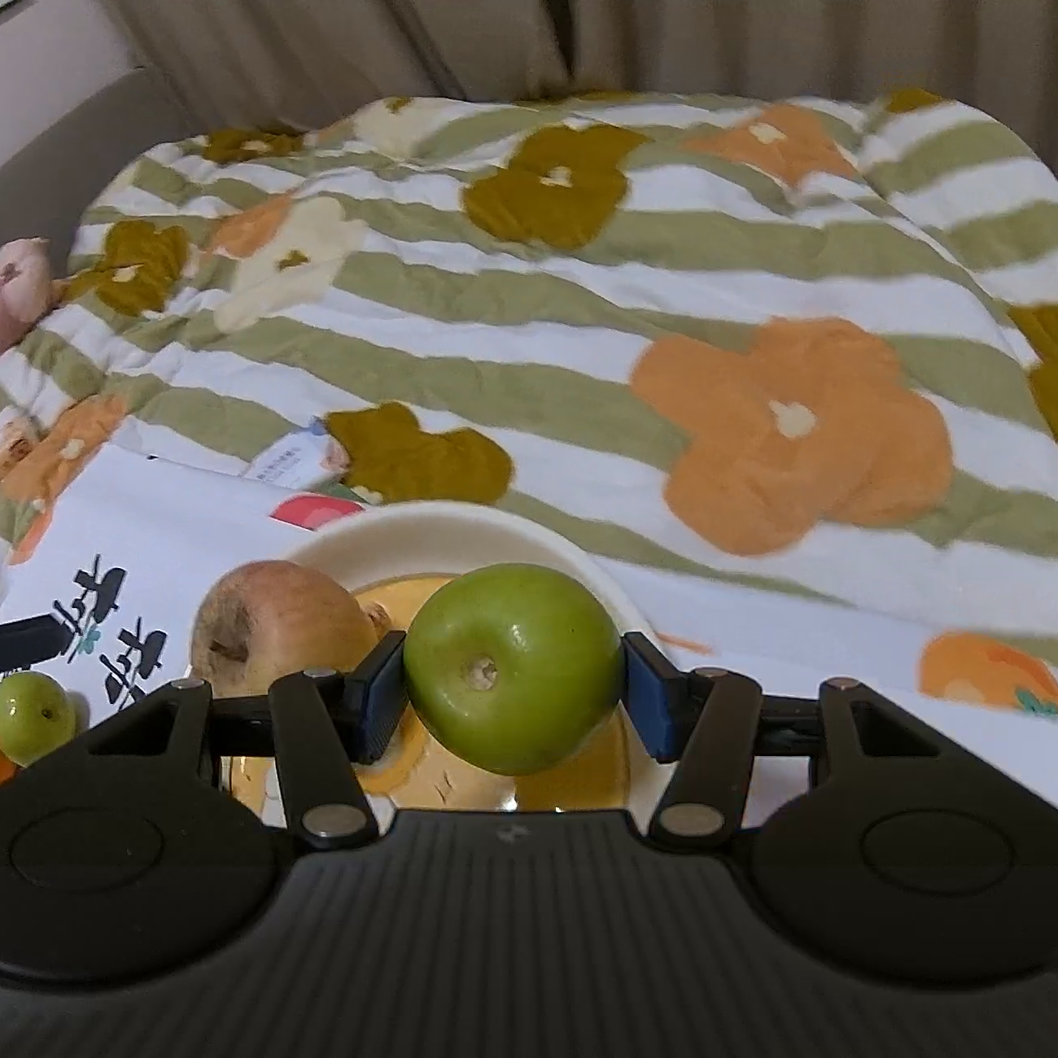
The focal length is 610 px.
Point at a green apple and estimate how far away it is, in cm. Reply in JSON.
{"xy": [511, 652], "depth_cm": 11.5}
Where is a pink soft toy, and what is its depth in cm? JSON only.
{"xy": [10, 295], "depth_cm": 76.1}
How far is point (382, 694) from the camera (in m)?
0.11
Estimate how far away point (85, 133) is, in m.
0.98
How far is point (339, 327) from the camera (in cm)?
70.2
